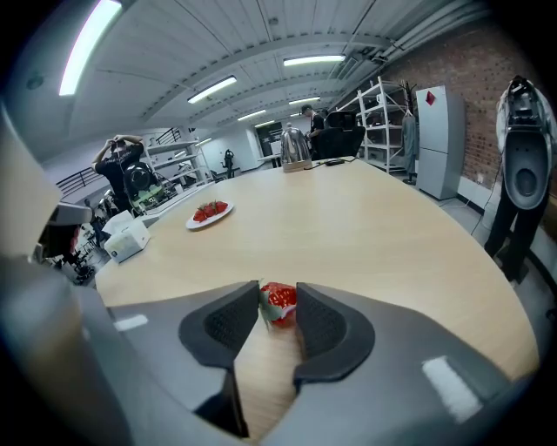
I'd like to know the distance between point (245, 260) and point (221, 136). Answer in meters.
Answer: 6.58 m
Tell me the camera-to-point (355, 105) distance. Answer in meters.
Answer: 2.90 m
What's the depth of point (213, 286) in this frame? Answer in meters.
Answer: 0.15 m
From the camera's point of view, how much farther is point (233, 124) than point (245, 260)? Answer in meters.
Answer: 4.61 m
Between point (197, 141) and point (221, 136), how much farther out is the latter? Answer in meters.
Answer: 1.65 m
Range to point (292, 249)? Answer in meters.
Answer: 0.18 m
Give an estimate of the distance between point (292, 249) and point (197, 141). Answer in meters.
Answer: 4.74 m
